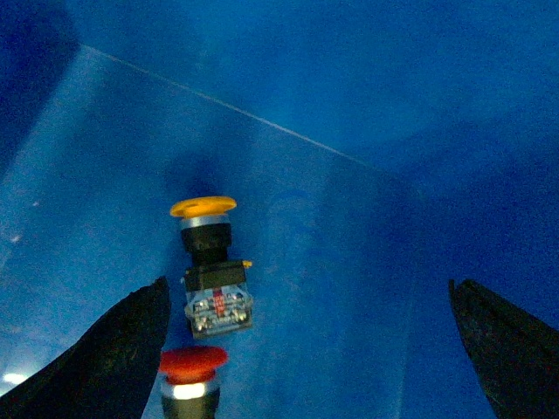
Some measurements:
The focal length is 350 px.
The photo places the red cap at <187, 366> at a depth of 17 cm.
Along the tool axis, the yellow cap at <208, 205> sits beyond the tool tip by 9 cm.
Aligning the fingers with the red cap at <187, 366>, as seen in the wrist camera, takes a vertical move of 8 cm down.
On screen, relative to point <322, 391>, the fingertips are higher.
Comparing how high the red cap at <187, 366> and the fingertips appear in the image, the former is lower.
